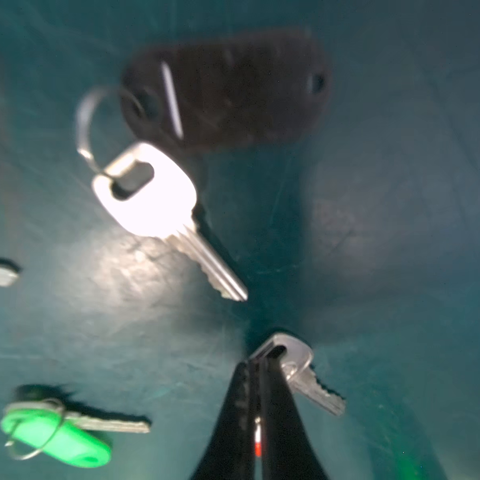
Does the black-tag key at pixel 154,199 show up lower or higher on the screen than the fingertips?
In the 2D image, the black-tag key at pixel 154,199 appears higher than the fingertips.

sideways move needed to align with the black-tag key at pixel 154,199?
Probably 27 mm left.

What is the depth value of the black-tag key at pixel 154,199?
I'd say 76 mm.

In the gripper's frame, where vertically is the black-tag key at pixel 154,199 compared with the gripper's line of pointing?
62 mm up relative to the gripper axis.

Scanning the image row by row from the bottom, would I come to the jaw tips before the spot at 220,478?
No.

